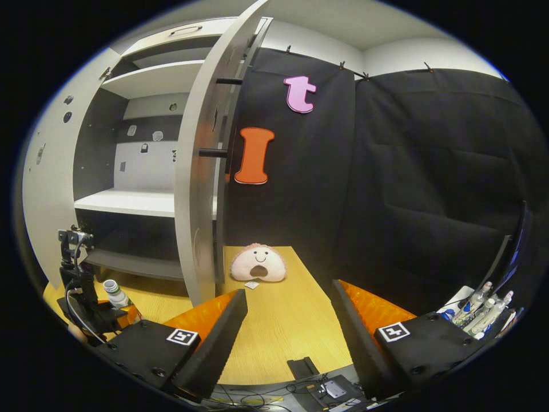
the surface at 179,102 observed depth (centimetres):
56.1
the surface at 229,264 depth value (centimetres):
76.1
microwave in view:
No
